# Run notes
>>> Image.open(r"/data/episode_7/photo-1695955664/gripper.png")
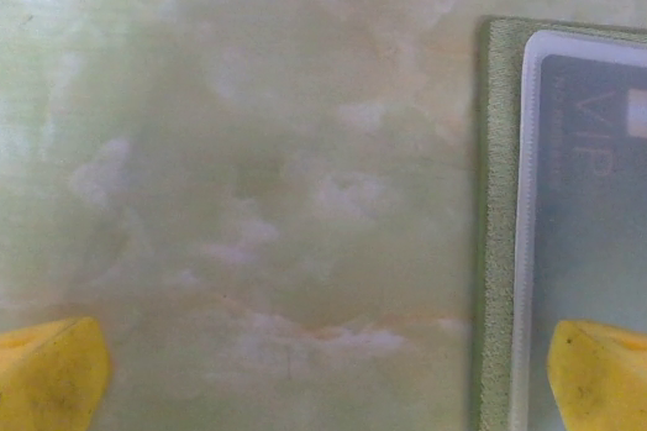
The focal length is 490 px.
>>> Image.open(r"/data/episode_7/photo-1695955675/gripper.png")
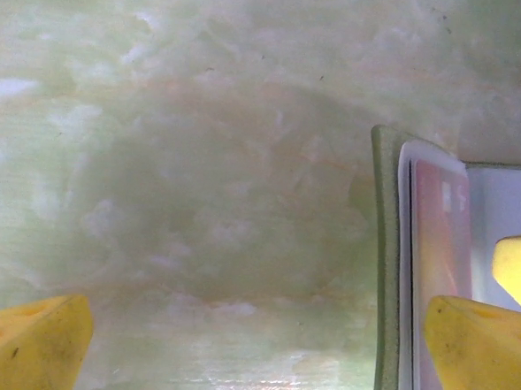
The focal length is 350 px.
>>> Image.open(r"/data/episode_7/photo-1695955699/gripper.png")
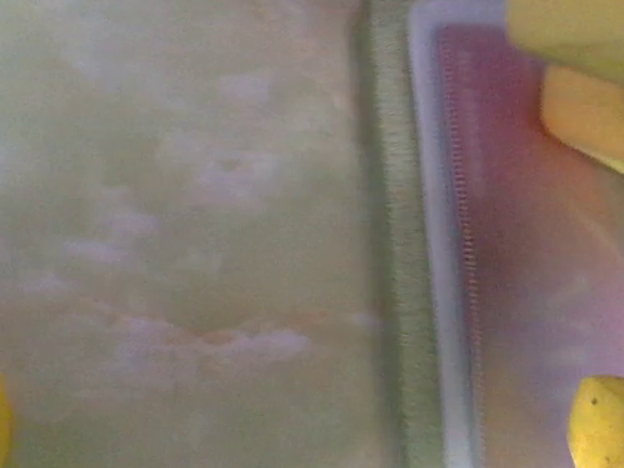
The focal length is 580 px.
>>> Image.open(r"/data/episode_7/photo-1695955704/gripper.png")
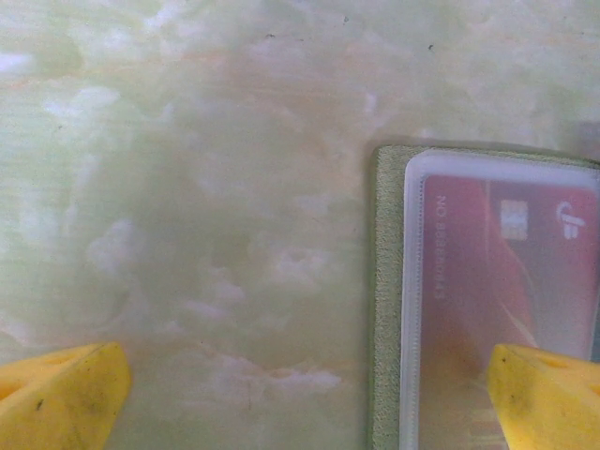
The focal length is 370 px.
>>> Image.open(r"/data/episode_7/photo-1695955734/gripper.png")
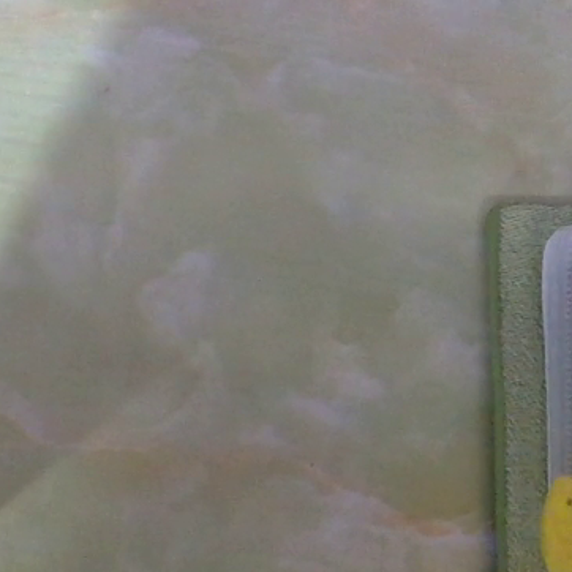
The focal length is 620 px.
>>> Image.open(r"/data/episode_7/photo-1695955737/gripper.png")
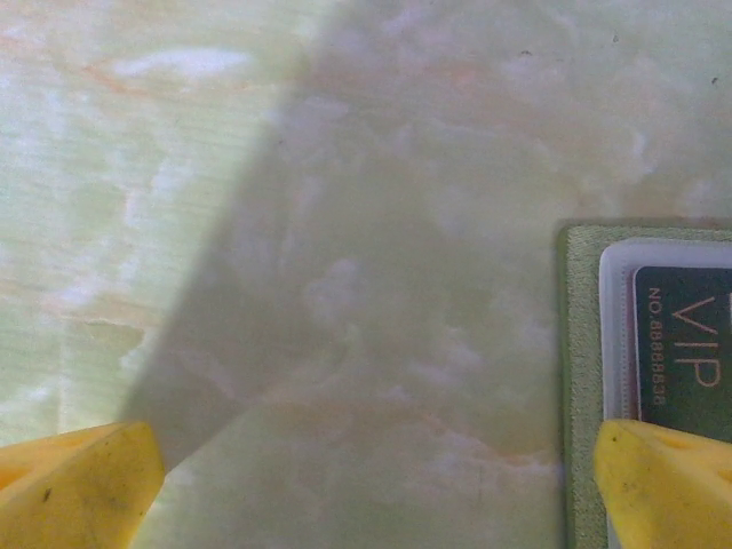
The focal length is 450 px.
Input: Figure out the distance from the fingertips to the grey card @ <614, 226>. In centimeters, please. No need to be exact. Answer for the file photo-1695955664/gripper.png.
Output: 7
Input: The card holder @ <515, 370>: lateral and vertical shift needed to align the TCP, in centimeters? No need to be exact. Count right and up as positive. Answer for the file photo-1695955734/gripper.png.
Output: [5, 1]
